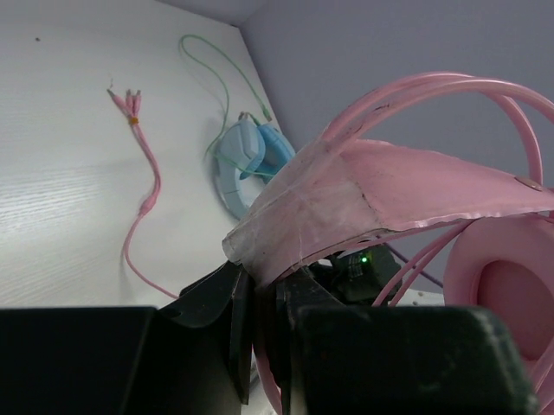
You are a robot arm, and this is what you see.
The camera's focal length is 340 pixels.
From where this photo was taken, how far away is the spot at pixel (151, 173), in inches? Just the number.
20.9
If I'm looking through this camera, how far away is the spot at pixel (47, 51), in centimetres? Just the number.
45.5
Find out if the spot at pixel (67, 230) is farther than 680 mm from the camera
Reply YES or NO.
NO.
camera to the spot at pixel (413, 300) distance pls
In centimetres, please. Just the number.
45.1
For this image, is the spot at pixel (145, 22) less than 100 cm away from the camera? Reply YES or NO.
YES.
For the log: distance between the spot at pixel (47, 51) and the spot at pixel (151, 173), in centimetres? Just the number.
20.8
